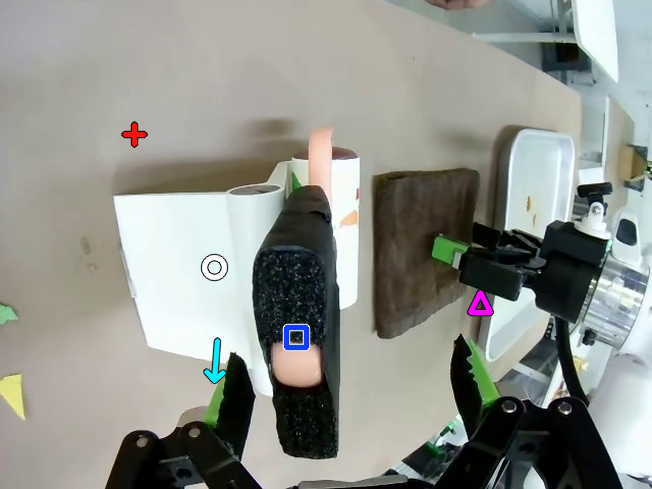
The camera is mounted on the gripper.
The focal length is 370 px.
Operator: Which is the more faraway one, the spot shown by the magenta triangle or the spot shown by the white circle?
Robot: the spot shown by the magenta triangle
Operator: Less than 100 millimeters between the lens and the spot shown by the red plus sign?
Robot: no
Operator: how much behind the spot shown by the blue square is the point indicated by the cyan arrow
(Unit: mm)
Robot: 163 millimeters
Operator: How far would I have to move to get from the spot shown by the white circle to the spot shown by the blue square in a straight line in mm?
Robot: 95 millimeters
